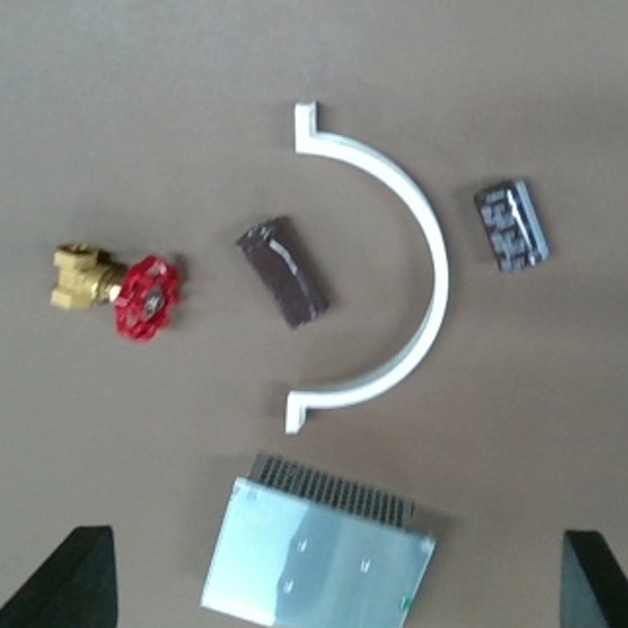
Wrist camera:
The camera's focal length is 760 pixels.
* **the brown cylindrical capacitor seen at (284, 274) horizontal side vs hand:** Left.
* **TCP vertical move in camera frame for the brown cylindrical capacitor seen at (284, 274):** Up.
* **the brown cylindrical capacitor seen at (284, 274) forward offset from the gripper tips along the tool axis:** 279 mm.
